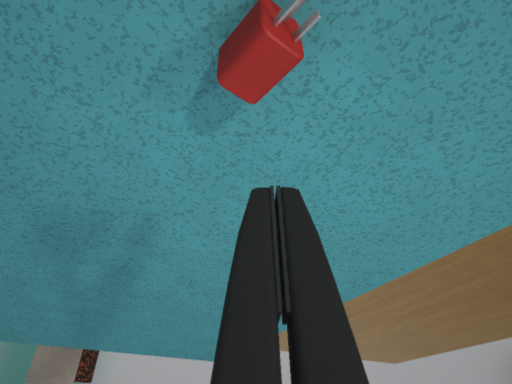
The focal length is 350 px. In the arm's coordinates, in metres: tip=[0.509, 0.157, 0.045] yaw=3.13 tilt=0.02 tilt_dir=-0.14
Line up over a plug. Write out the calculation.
Plug: at (263, 47)
Going straight down, the gripper lands at: (267, 55)
Offset right in the picture ~ -0.002 m
Offset up in the picture ~ 0.004 m
Picture right, in the arm's axes = (cos(yaw), sin(yaw)) = (cos(3.13), sin(3.13)) = (-1.000, 0.012)
Picture up, in the arm's axes = (-sin(yaw), cos(yaw)) = (-0.012, -1.000)
Move = offset right * picture right + offset up * picture up = -0.002 * (-1.000, 0.012) + 0.004 * (-0.012, -1.000) = (0.002, -0.004) m
Target = tip + move = (0.509, 0.157) + (0.002, -0.004) = (0.511, 0.153) m
Distance to move = sqrt(0.002**2 + (-0.004)**2) = 0.004 m
Lined up to begin with (within 0.02 m)? 0.004 < 0.02, so yes
